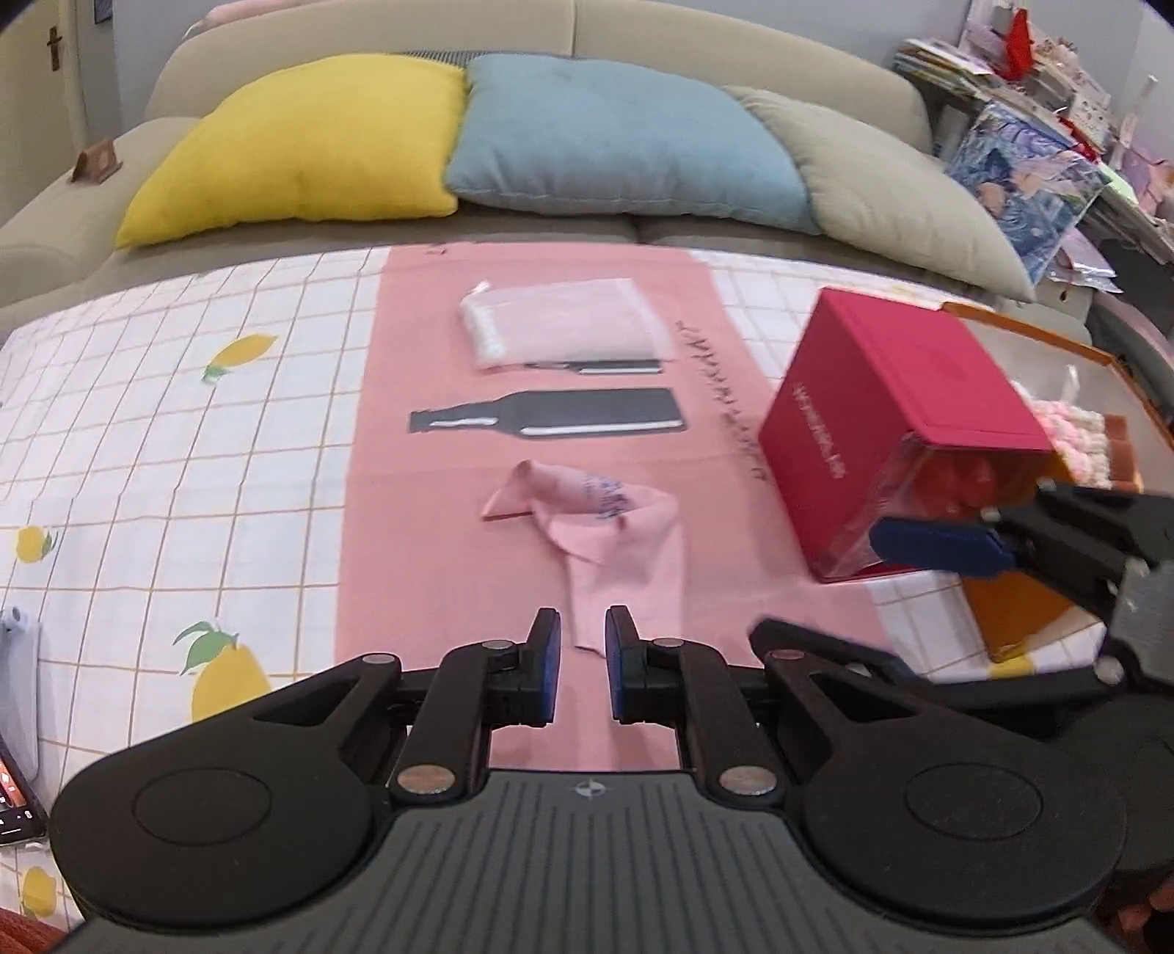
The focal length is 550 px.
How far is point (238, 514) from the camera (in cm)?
26.6
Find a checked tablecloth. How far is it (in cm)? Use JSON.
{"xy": [183, 410], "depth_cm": 30.6}
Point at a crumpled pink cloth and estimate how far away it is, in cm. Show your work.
Location: (608, 529)
Opposite edges: (573, 644), (596, 475)
Apparent size = sqrt((596 - 573)^2 + (644 - 475)^2) = 171 px
Physical size: about 8.5 cm
Distance = focal length * physical size / apparent size = 550 * 8.5 / 171 = 27.3 cm
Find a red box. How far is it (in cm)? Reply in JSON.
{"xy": [902, 425], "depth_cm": 20.8}
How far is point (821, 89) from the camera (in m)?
0.967
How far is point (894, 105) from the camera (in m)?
0.988
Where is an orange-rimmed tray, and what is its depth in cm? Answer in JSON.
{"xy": [1028, 630], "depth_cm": 23.4}
